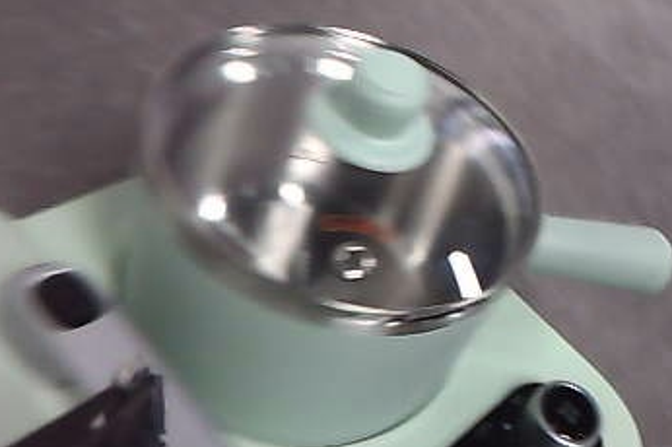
can u tell if the lid is left or right of gripper
1) right 2) left

2) left

Would a 0.09 m advance of the TCP along its approach vector fall short of the lid?
1) Yes 2) No

1) Yes

